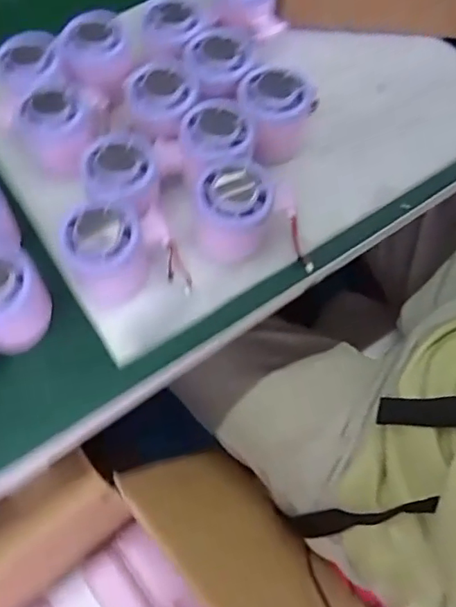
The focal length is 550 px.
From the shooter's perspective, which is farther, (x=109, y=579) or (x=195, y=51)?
(x=109, y=579)

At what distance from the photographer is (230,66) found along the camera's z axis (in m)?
0.430

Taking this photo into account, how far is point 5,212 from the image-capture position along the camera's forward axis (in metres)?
0.379

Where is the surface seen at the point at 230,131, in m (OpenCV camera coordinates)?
(0.001, -0.126, 0.405)

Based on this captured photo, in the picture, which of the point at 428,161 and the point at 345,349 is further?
the point at 345,349

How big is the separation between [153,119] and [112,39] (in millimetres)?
84

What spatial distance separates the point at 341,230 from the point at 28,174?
0.849ft

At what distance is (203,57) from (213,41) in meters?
0.019

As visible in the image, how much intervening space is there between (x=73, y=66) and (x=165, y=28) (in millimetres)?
82

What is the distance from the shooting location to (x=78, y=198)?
0.452 metres

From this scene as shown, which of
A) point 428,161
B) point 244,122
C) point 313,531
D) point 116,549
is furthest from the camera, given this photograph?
point 116,549

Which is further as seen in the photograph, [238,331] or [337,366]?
[337,366]

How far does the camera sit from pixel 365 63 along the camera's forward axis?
0.510 meters

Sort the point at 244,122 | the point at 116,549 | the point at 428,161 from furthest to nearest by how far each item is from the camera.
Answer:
1. the point at 116,549
2. the point at 428,161
3. the point at 244,122

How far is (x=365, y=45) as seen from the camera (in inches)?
20.29

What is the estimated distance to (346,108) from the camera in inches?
19.11

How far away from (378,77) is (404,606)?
0.453 meters

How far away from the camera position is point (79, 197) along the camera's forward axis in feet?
1.483

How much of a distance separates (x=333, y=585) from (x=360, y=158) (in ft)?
1.536

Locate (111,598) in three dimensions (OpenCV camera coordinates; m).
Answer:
(-0.119, 0.300, 0.551)

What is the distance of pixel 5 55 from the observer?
43.1 centimetres

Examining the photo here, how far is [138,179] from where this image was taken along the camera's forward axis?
15.02 inches

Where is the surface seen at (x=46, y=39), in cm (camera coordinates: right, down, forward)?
(-15.1, -22.0, 44.7)
